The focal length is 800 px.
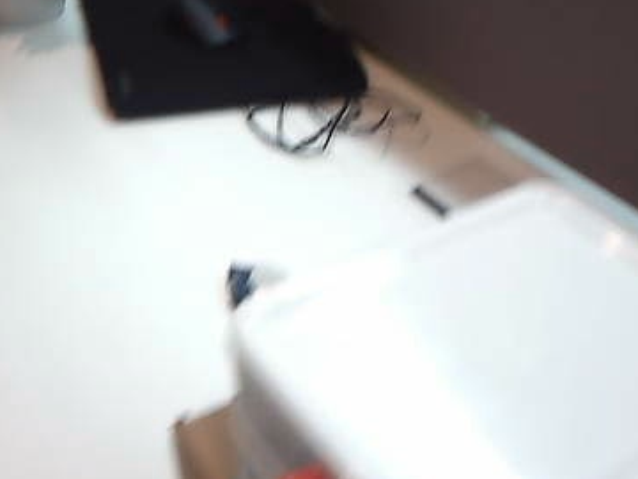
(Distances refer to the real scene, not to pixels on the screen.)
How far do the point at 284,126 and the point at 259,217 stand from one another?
154 millimetres

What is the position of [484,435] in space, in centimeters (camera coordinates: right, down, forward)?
(5.2, 6.1, 25.2)

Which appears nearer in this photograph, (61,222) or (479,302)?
(479,302)

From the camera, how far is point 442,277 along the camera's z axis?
1.005 feet

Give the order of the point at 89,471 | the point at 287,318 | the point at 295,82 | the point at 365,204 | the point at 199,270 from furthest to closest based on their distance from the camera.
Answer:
the point at 295,82, the point at 365,204, the point at 199,270, the point at 89,471, the point at 287,318

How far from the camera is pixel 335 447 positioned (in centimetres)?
24.4

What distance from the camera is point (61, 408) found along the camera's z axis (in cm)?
55.1

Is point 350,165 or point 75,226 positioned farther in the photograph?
point 350,165

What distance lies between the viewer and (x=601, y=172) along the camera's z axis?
2.421ft

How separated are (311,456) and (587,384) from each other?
9.6cm

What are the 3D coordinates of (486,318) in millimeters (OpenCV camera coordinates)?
(60, 28, 292)

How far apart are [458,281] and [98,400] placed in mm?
340

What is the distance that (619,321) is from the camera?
0.294 m

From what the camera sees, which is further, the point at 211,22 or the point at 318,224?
the point at 211,22

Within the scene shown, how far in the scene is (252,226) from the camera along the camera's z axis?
713 millimetres

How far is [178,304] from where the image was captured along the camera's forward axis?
63.4 centimetres

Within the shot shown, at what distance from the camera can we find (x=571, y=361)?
279 mm

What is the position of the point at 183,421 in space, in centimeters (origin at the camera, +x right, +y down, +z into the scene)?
(-7.4, 9.9, 43.9)

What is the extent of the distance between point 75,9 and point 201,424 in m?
0.743

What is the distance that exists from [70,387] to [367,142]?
40.1 cm

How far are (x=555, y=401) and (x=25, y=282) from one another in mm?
490

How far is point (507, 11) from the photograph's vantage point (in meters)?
0.758

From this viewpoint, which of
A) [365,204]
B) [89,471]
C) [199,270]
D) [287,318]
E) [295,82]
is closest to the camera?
[287,318]
